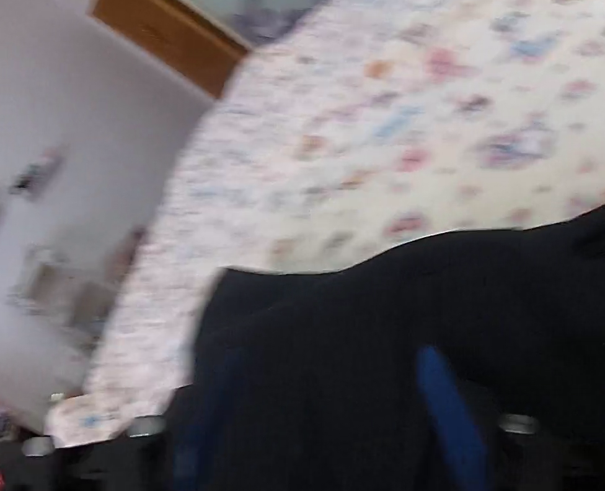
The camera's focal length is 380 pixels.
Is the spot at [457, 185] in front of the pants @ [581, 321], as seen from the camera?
No.

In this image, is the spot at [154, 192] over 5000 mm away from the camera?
No.

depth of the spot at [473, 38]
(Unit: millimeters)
Roughly 239 mm.

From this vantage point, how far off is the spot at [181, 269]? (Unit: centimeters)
Roughly 62.6 cm.

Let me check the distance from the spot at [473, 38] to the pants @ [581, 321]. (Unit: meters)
Roughly 0.239 m.

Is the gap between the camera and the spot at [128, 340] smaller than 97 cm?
Yes.

